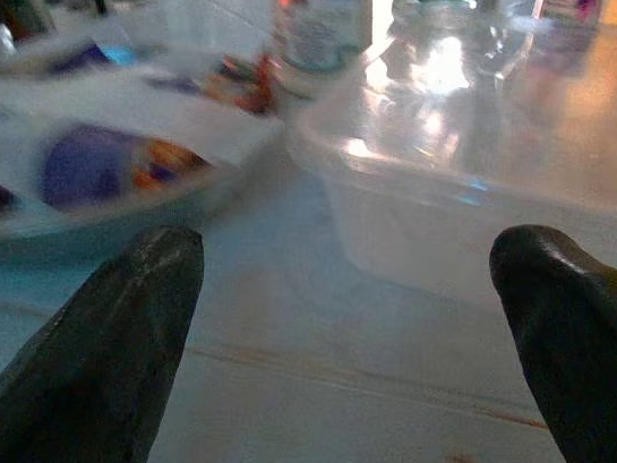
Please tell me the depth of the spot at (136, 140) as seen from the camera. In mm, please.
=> Estimated at 148mm.
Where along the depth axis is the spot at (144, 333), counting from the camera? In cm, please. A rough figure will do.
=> The camera is 7cm from the spot at (144, 333).
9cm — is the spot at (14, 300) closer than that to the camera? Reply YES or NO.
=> NO
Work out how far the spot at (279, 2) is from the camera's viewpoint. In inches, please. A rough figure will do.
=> Somewhere near 9in.
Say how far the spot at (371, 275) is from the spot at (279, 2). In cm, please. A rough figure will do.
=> That's roughly 16cm.
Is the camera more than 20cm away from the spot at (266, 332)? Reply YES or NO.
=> NO
